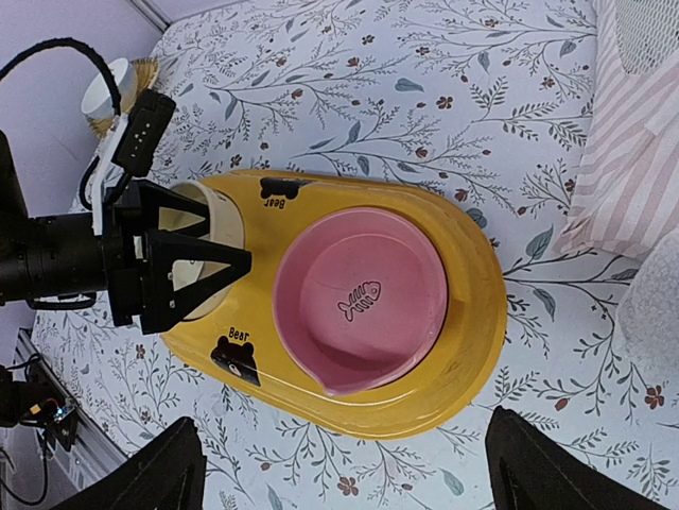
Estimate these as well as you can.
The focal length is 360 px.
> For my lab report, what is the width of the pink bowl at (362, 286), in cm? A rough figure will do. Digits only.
13
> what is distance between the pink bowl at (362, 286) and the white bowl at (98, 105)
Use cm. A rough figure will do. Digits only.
53
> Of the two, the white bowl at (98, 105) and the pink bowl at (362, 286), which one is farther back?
white bowl
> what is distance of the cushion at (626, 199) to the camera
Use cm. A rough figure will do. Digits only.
17
